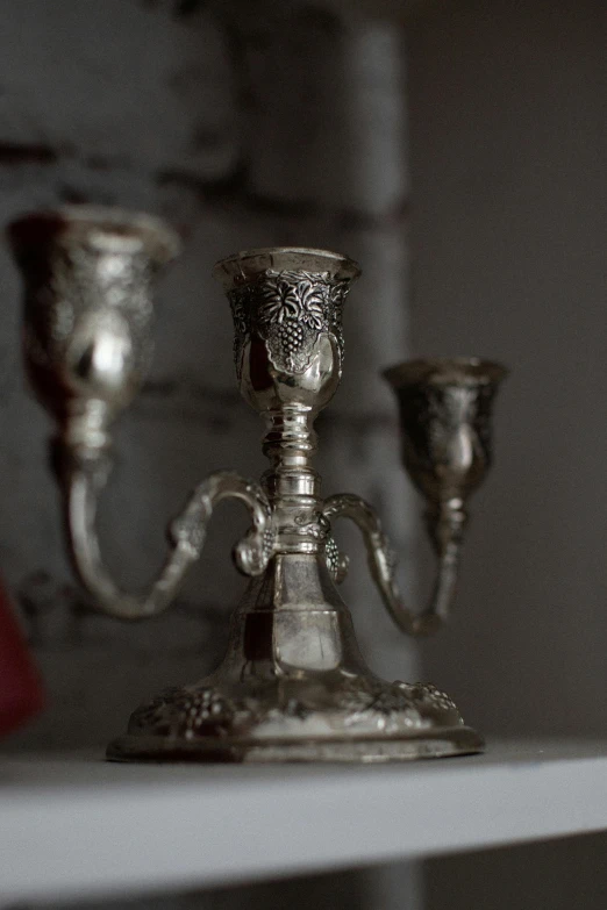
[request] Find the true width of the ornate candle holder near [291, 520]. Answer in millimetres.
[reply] roughly 176 millimetres
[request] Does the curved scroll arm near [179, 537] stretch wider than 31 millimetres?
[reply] Yes
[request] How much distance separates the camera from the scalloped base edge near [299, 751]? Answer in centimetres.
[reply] Around 46.2 centimetres.
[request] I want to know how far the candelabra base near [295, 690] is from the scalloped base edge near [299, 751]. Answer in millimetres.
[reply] Straight line: 24 millimetres.
